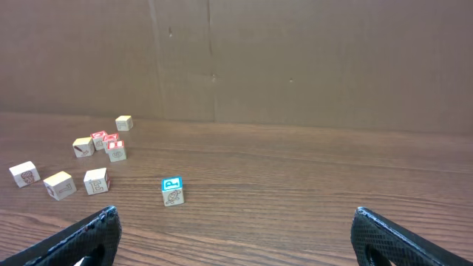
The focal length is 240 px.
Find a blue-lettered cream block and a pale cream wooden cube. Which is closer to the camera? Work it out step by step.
Blue-lettered cream block: pixel (171, 184), depth: about 36.5 cm
Pale cream wooden cube: pixel (25, 174), depth: about 41.1 cm
Comparison: 36.5 < 41.1
Answer: blue-lettered cream block
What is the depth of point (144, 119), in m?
0.69
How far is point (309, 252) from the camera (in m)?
0.29
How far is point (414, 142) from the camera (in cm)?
52.8
